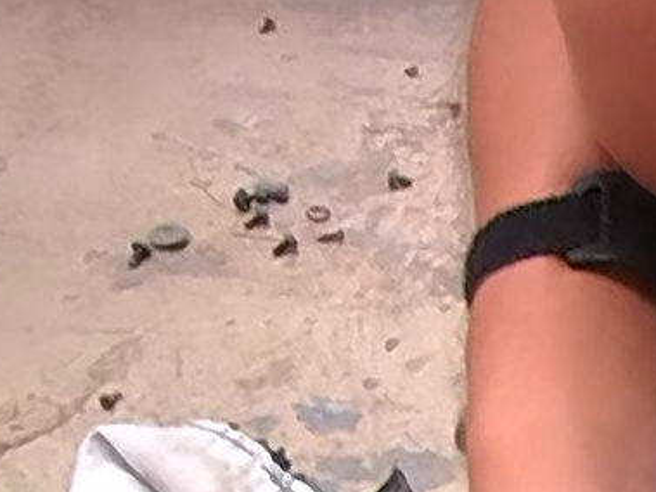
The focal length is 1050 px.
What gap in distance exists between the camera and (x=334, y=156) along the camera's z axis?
29.80 inches

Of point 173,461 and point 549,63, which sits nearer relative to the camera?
point 549,63

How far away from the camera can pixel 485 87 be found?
327mm

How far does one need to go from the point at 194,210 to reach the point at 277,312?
0.134m

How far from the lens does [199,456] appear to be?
1.453ft

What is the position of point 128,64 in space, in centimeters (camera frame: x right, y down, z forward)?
(-16.7, -15.2, 92.6)

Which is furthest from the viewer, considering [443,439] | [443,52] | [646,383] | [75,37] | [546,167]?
[75,37]

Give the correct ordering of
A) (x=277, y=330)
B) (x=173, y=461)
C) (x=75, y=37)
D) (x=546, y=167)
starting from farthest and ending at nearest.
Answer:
(x=75, y=37) → (x=277, y=330) → (x=173, y=461) → (x=546, y=167)

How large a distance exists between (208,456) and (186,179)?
0.332m

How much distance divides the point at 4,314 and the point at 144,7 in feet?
1.612

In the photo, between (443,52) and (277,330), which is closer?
(277,330)

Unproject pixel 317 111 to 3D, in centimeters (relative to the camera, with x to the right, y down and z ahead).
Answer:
(-0.6, -10.2, 82.0)

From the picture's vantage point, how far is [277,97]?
0.850 metres

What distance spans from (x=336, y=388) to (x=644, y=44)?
0.343m

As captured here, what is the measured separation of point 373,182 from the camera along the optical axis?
72.0 cm

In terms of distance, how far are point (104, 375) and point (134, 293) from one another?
7.5 centimetres

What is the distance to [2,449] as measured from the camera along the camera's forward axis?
1.683 feet

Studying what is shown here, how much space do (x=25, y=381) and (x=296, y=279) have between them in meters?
0.162

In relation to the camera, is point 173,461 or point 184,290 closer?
point 173,461

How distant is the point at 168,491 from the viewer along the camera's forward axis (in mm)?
435

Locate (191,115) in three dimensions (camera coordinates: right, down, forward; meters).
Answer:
(-0.103, -0.099, 0.827)

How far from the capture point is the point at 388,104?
0.824m

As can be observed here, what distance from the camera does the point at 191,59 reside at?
921mm
